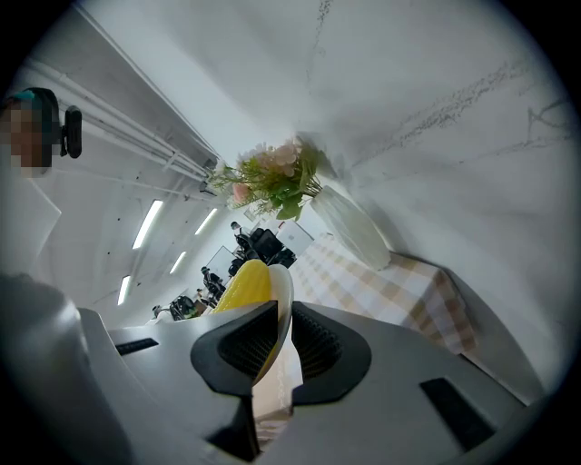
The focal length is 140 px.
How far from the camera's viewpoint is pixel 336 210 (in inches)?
8.99

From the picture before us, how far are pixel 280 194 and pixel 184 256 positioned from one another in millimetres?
5419

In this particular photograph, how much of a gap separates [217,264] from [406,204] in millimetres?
4619

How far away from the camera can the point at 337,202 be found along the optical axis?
22.9cm

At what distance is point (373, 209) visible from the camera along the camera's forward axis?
217 millimetres

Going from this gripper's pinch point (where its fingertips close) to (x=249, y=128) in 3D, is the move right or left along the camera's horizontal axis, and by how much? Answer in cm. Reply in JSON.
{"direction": "left", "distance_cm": 9.5}

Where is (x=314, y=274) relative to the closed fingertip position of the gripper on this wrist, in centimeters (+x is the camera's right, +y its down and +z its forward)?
(10.4, 10.2, 37.4)

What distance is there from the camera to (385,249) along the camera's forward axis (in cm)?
24.7

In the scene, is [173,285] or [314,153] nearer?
[314,153]

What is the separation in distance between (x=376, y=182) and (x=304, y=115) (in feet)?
0.434

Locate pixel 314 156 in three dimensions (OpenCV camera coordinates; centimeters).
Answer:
(4.3, -12.1, 20.2)

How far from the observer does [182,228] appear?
387.4 cm

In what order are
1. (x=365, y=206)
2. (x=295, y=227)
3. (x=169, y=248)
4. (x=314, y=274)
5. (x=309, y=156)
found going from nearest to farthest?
1. (x=309, y=156)
2. (x=365, y=206)
3. (x=314, y=274)
4. (x=295, y=227)
5. (x=169, y=248)

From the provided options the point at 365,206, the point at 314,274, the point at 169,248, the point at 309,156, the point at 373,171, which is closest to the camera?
the point at 373,171

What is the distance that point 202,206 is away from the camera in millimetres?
4038

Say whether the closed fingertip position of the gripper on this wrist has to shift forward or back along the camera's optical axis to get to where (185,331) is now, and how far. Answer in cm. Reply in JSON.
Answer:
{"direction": "back", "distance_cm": 5.4}

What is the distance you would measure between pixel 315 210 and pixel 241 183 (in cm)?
13.6

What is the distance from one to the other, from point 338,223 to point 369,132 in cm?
15.1

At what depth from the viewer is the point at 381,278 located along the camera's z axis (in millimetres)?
243

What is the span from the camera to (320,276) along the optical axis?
17.30 inches

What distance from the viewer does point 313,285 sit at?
0.434 metres

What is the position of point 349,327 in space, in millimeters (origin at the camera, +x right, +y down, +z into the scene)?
(35, 54, 64)

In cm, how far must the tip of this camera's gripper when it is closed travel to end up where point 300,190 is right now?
15.2

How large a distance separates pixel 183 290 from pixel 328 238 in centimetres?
560.5

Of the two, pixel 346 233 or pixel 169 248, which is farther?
pixel 169 248

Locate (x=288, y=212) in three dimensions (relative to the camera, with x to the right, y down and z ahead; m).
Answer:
(0.001, -0.032, 0.231)

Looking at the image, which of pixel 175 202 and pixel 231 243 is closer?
pixel 175 202
